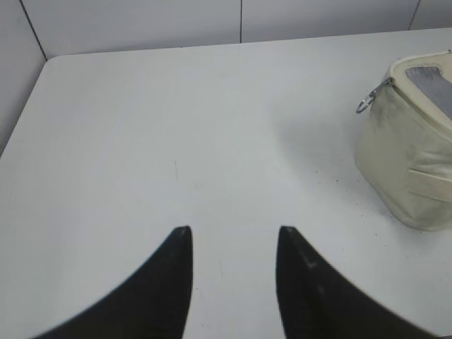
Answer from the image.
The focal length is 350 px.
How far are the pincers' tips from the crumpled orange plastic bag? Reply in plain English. I'd need a view that shows the crumpled orange plastic bag, and this one doesn't.
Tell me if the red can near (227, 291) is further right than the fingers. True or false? I can't find the red can in this picture.
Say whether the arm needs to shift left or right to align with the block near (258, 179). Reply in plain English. I'd need a view that shows the block, and this one doesn't.
Is the bag near (409, 142) left or right of the gripper, and by how much? Reply in plain English. Maybe 17.8 cm right.
